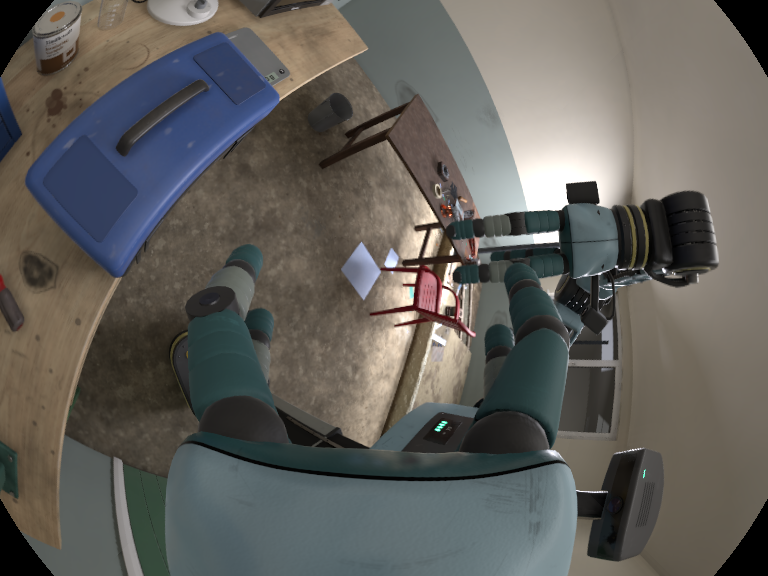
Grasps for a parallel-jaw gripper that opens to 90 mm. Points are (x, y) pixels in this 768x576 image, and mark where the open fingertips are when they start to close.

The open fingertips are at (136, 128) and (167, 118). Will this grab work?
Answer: No

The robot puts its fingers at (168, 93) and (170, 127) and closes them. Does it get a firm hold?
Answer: Yes

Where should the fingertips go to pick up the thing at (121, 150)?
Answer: [[155, 104], [172, 122]]

